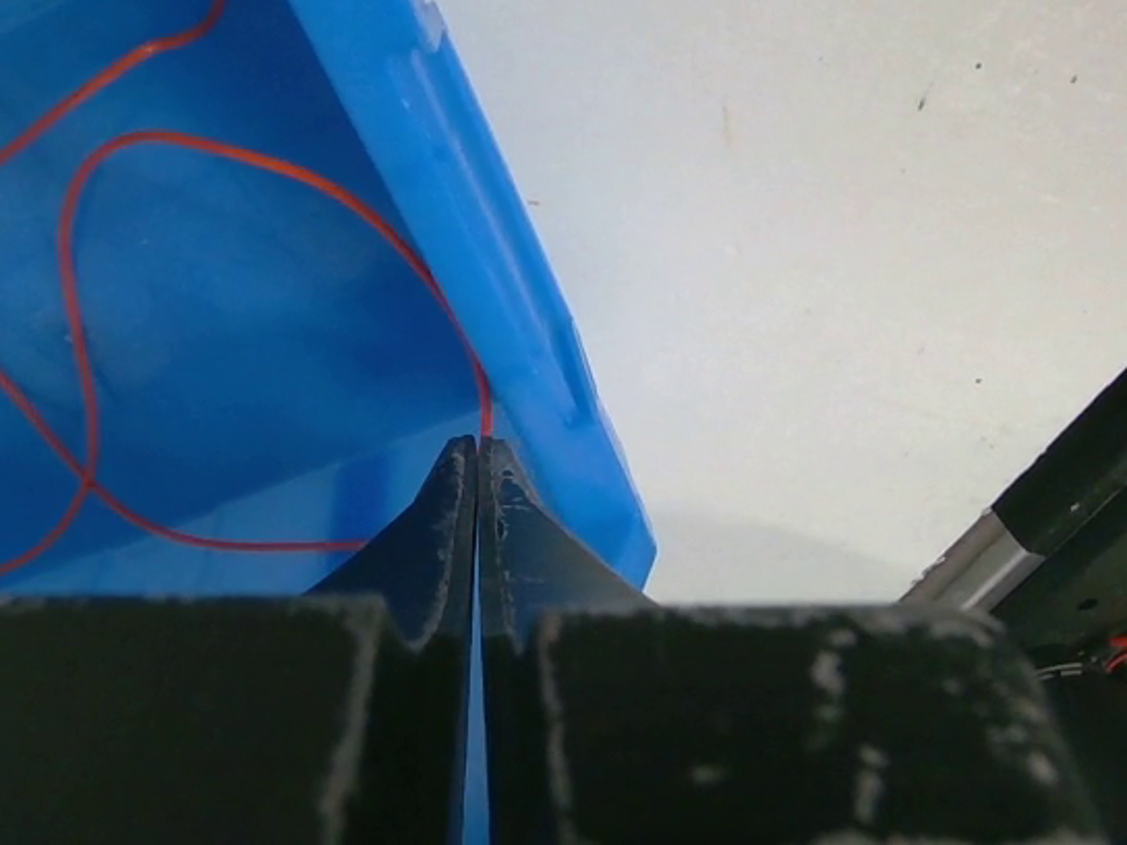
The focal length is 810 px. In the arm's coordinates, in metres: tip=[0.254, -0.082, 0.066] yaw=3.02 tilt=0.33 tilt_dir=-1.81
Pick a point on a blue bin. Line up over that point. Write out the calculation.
Blue bin: at (284, 388)
Going straight down, the gripper lands at: (470, 315)
Offset right in the image ≈ -0.048 m
Offset up in the image ≈ -0.021 m
Image right, in the arm's axes = (cos(yaw), sin(yaw)) = (cos(3.02), sin(3.02)) = (-0.993, 0.121)
Image up, in the arm's axes = (-sin(yaw), cos(yaw)) = (-0.121, -0.993)
Move = offset right * image right + offset up * image up = -0.048 * (-0.993, 0.121) + (-0.021) * (-0.121, -0.993) = (0.050, 0.015) m
Goal = tip + move = (0.254, -0.082) + (0.050, 0.015) = (0.304, -0.067) m
Length of the move = sqrt(0.050^2 + 0.015^2) = 0.052 m
Already lined up (within 0.02 m)? 0.052 >= 0.02, so no
